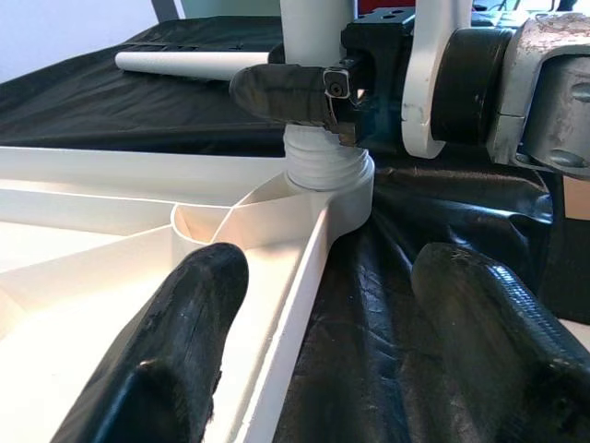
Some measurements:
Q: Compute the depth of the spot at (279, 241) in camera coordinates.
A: 20.8 centimeters, roughly.
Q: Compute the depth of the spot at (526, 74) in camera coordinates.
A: 11.5 centimeters, roughly.
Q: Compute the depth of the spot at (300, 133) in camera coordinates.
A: 18.4 centimeters, roughly.
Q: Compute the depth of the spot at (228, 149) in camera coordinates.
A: 29.6 centimeters, roughly.
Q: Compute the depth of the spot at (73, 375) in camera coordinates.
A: 16.6 centimeters, roughly.
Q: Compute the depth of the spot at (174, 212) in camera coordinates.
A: 20.2 centimeters, roughly.
